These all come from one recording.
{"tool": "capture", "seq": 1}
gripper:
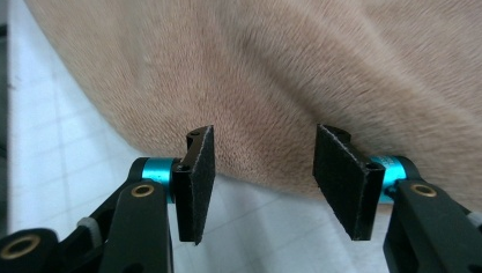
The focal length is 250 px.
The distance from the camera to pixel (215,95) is 136 mm.
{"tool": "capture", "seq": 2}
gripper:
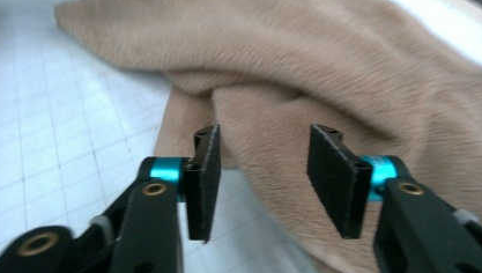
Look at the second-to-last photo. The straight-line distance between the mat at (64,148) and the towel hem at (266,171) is 114 mm.
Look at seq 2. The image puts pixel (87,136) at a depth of 192 mm.
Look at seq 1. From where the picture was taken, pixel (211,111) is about 130 mm away.
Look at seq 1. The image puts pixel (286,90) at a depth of 123 mm.
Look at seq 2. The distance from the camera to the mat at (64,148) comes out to 185 mm.
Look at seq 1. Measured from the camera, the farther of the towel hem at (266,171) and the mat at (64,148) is the mat.
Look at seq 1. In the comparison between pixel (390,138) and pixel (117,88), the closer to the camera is pixel (390,138).
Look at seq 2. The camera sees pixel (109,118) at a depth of 201 mm.
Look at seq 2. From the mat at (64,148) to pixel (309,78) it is 185 mm.
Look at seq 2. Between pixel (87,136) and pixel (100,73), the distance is 68 mm.
